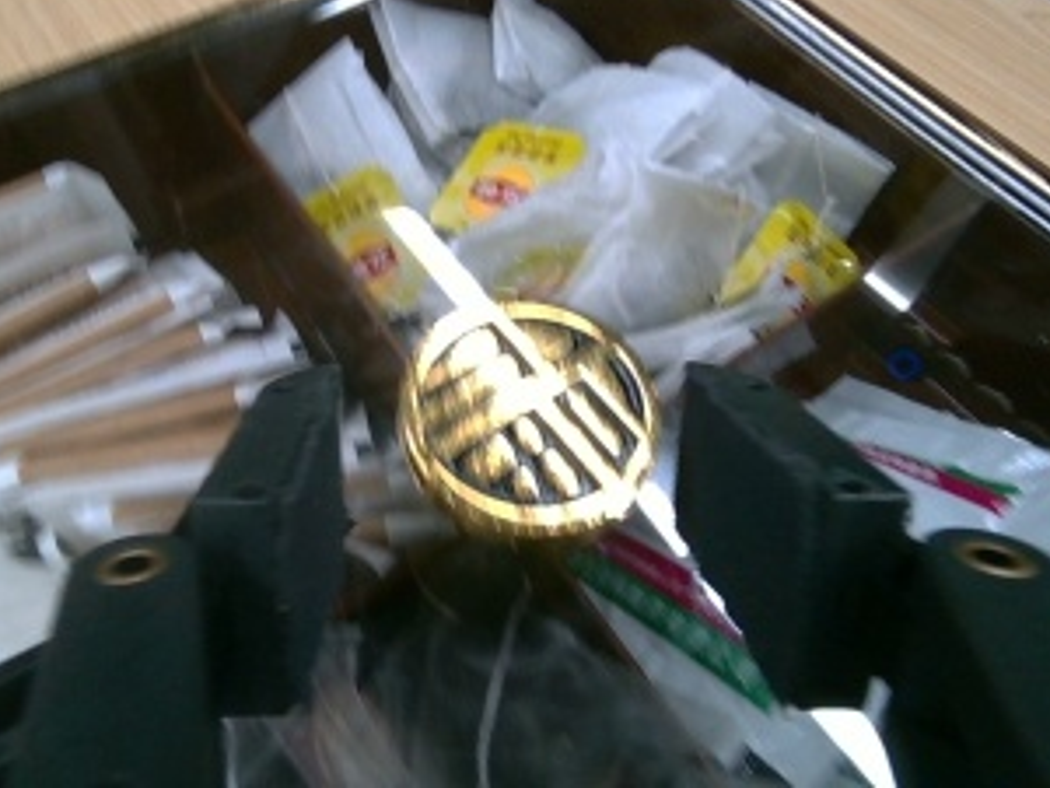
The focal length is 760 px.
Quick one: is the round gold emblem under 5 centimetres wide?

Yes.

